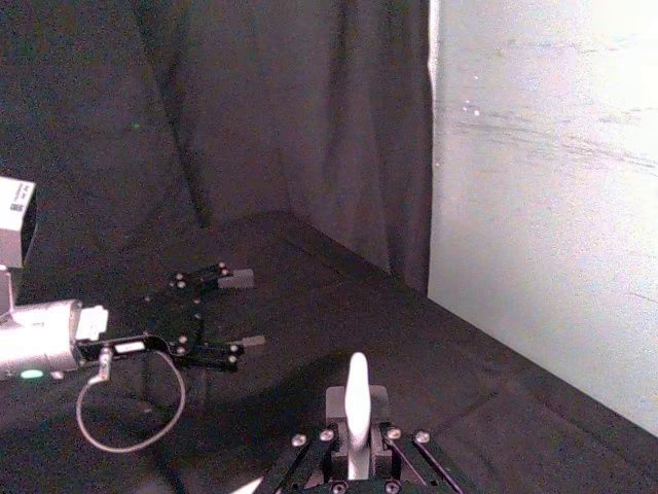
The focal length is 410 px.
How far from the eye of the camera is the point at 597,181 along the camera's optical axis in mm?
604

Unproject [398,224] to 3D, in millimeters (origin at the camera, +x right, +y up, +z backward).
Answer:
(157, 51, -912)

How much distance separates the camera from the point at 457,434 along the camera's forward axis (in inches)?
14.38

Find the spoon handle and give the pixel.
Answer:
(358, 395)

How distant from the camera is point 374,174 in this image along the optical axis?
0.875 metres

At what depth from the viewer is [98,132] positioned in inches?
26.27

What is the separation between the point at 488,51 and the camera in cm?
68.3

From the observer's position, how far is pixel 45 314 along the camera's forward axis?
32.4 centimetres

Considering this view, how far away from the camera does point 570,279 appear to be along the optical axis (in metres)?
0.691

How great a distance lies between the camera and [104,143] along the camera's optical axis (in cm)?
67.8

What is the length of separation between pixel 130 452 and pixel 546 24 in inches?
30.00

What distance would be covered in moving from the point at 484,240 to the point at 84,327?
0.714 metres

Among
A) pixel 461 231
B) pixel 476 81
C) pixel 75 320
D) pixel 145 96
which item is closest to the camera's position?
pixel 75 320

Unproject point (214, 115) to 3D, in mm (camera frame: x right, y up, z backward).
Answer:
(-210, 243, -743)

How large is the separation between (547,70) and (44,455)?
31.50 inches

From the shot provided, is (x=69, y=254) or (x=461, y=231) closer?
(x=69, y=254)

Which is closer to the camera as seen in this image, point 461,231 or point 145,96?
point 145,96

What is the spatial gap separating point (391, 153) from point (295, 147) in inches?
7.84
